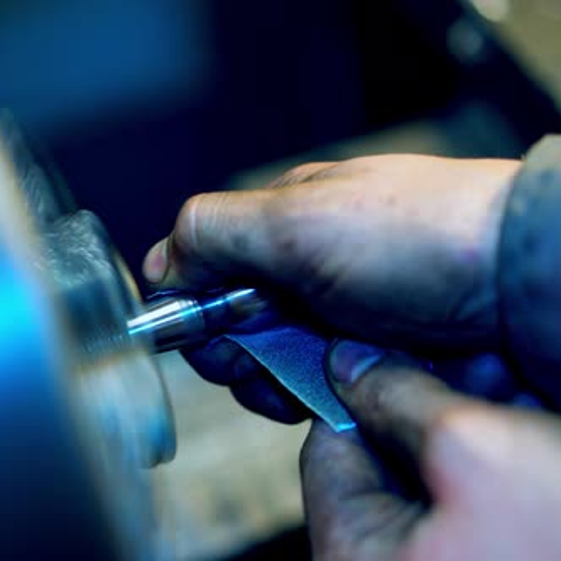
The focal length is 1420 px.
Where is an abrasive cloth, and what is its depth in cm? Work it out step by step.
Position in the image: (298, 369)
Opposite edges: (262, 332), (355, 426)
Apparent size = √((355 − 262)² + (426 − 332)²) = 132 px
Physical size ≈ 5.0 cm
Depth = focal length × physical size ÷ apparent size = 1420 × 5.0 ÷ 132 = 53.8 cm
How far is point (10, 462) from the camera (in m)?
0.404
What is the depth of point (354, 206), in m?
0.502
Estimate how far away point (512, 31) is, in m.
0.682
